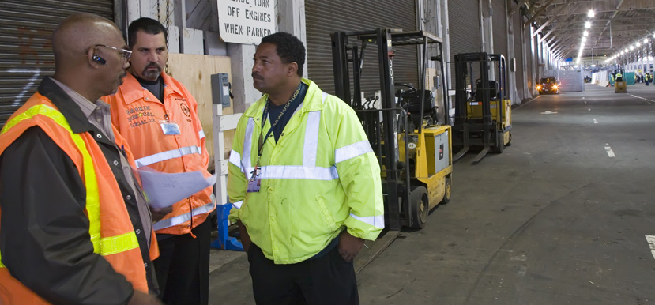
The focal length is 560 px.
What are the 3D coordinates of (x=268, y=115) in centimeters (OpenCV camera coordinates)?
(-30, -18, 280)

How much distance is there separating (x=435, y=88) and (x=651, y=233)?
10.1m

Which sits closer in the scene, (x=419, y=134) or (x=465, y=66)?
(x=419, y=134)

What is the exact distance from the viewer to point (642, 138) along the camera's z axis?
49.6 feet

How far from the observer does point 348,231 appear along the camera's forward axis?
8.55 ft

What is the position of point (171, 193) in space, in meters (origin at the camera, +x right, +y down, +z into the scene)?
(-0.63, 0.17, 2.28)

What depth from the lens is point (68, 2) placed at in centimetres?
521

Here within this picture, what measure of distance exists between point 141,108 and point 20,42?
2605 mm

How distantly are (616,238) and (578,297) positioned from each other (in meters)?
2.05

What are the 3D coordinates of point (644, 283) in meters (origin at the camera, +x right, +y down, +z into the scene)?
(2.66, 1.10, 4.72)

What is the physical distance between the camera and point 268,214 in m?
2.66

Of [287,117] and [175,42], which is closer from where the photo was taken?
[287,117]

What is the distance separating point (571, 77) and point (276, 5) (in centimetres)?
6134

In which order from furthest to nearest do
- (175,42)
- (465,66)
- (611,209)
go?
(465,66) → (611,209) → (175,42)

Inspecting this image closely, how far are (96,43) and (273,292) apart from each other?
1466 mm

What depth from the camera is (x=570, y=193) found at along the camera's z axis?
8.58 m

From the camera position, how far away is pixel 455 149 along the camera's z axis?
1441 centimetres

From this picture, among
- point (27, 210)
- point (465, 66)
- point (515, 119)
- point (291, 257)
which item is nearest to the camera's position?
point (27, 210)

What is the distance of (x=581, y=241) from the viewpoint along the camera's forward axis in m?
6.03

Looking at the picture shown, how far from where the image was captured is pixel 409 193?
21.8ft

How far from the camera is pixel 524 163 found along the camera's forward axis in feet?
38.7

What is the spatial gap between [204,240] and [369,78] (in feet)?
29.7
